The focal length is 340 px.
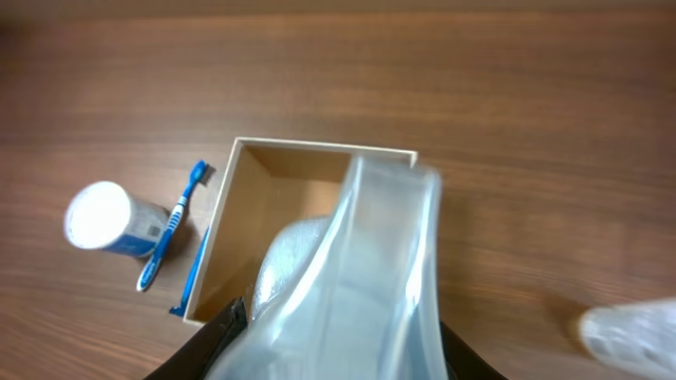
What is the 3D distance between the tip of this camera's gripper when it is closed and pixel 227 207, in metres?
0.276

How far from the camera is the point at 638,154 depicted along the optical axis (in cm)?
37.5

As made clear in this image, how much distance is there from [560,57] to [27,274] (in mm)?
772

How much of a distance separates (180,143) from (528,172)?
0.467 meters

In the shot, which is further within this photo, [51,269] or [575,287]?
[51,269]

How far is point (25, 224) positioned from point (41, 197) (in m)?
0.043

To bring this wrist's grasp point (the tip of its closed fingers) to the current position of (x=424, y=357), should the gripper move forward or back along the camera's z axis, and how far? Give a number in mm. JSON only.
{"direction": "back", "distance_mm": 20}

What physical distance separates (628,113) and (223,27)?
583 mm

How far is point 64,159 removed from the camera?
534mm

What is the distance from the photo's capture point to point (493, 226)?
1.240ft

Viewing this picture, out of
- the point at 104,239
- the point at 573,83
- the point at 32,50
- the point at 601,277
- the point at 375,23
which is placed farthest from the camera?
the point at 32,50

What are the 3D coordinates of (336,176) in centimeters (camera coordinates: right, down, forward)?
(0.2, -1.4, 40.8)

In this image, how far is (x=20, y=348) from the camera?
43.6 cm

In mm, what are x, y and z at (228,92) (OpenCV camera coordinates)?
(-161, -146, 518)

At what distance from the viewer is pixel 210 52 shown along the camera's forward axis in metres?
0.554

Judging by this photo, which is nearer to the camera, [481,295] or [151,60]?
[481,295]

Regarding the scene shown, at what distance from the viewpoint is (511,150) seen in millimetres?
404

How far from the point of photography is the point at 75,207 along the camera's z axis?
0.394 metres

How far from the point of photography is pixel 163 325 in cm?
41.2

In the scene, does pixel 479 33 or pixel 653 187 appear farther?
pixel 479 33

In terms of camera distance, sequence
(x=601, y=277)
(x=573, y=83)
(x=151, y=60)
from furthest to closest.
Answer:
(x=151, y=60) > (x=573, y=83) > (x=601, y=277)

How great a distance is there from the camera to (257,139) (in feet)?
1.152

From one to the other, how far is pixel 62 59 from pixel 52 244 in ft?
1.168

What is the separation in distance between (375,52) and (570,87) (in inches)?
9.97

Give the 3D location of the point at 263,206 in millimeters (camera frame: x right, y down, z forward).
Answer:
(-89, 22, 428)

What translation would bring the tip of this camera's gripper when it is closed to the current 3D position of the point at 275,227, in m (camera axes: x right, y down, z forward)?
(-0.074, 0.013, 0.331)

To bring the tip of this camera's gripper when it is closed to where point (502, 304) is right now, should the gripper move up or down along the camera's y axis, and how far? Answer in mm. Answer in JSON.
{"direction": "down", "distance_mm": 84}
